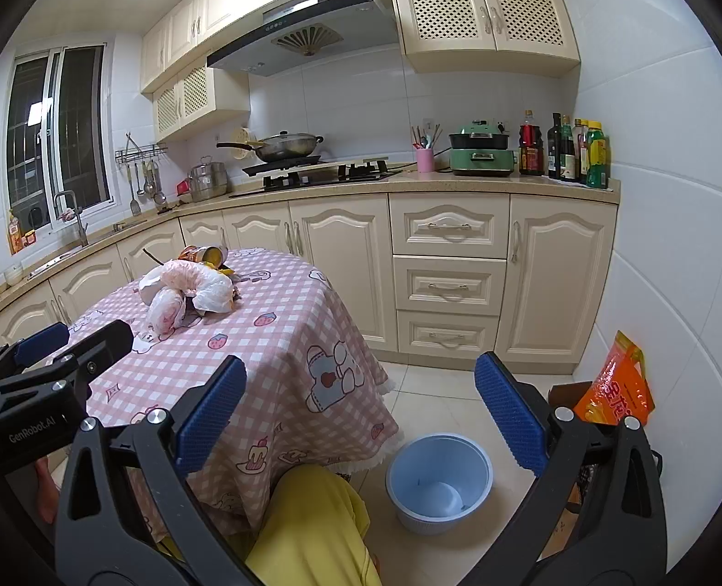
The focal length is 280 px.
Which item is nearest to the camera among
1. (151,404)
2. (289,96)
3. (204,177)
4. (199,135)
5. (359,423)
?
(151,404)

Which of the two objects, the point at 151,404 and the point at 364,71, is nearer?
the point at 151,404

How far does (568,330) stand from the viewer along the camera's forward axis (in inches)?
34.47

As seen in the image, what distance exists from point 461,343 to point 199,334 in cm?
97.9

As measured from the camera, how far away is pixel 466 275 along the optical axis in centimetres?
93.4

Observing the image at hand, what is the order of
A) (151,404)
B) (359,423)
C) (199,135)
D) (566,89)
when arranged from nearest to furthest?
(151,404) < (359,423) < (566,89) < (199,135)

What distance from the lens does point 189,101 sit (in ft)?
4.06

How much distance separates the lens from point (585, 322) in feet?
2.73

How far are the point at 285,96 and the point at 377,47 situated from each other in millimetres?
622

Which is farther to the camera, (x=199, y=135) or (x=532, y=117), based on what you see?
(x=199, y=135)

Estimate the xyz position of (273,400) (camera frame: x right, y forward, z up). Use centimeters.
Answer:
(-9.4, 28.1, -11.8)

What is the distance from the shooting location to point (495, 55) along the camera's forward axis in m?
0.74

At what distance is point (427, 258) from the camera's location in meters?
0.96

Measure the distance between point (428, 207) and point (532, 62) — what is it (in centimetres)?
87.5

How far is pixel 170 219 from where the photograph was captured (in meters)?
1.29

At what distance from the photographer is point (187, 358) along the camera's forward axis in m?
0.27

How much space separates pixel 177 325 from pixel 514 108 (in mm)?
1516

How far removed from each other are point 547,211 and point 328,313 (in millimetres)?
775

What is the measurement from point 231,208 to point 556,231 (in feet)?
4.31

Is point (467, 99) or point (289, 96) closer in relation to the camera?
point (467, 99)

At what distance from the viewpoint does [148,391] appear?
0.22 metres

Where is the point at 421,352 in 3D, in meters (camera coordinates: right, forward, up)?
(0.255, 1.166, -0.255)

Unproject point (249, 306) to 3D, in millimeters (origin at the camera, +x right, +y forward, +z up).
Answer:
(-154, 372, -21)
